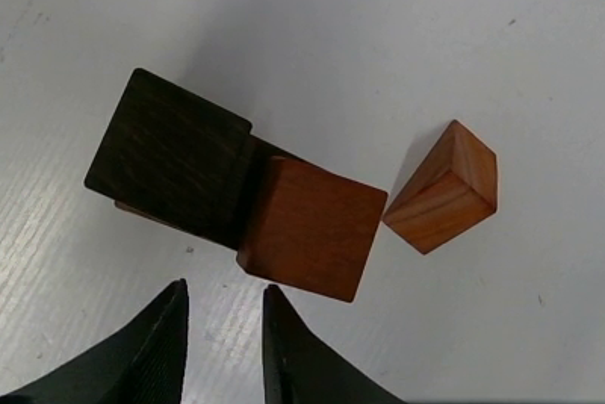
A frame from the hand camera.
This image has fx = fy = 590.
How far left or right of the fingertips is the dark block located at (173, 159)?
Answer:
About 0.4in to the left, I think.
How much more must the gripper move forward for its fingers to be level with the dark block located at (173, 159)?
Answer:
0.6in more.
